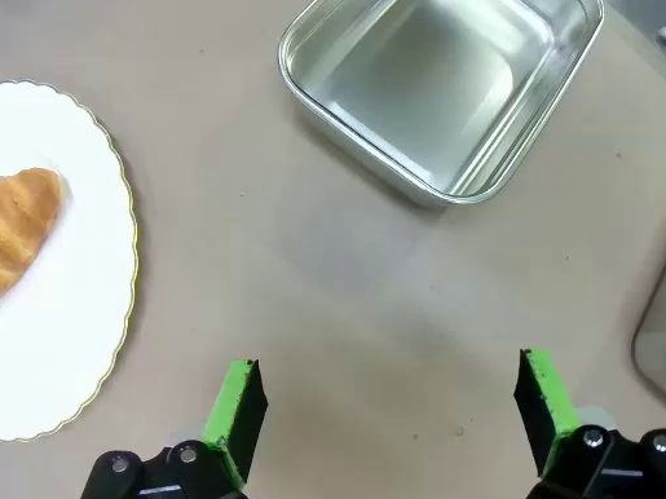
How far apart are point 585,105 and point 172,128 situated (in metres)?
0.263

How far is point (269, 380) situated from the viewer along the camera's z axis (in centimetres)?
24.3

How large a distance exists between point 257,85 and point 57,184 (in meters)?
0.130

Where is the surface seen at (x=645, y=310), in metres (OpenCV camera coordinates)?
(0.204, 0.042, 0.257)

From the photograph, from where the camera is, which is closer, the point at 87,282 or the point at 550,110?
the point at 550,110

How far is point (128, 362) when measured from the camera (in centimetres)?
24.0

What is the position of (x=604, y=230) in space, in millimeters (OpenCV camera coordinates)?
(171, -11, 261)

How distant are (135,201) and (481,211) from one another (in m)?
0.198

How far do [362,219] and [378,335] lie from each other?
0.209 feet

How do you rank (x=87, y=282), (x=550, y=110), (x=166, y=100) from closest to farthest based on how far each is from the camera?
(x=550, y=110), (x=87, y=282), (x=166, y=100)

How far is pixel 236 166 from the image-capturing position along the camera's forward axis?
25.4 centimetres

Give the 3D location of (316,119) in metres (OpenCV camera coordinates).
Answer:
(-0.009, -0.064, 0.225)

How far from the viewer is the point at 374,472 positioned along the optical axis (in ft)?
0.789

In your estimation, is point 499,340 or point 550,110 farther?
point 499,340

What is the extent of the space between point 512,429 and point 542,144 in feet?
0.575

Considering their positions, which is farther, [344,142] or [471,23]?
[471,23]

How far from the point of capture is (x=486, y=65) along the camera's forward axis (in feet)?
0.872

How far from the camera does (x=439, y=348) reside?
9.81 inches

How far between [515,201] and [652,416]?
18.0cm

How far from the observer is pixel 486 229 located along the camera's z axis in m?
0.258

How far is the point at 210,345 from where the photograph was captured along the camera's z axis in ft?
0.799

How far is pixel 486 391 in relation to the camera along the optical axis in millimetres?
248

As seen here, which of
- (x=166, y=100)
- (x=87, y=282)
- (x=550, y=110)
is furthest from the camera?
(x=166, y=100)
